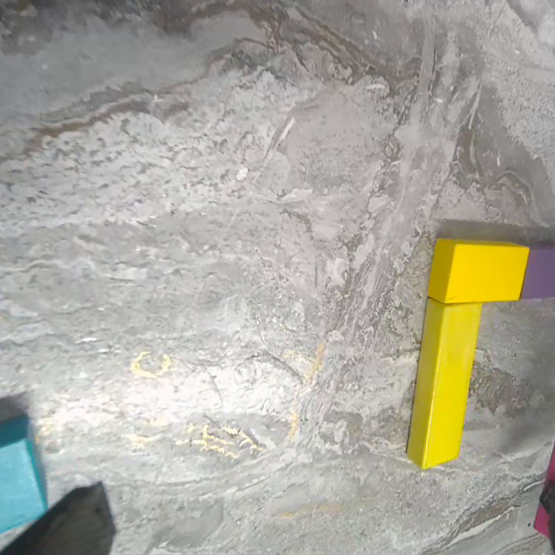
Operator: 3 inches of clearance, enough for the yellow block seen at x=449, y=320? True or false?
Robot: true
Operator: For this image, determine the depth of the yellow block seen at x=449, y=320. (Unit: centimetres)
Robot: 24.4
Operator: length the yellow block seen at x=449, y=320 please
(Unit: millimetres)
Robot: 87
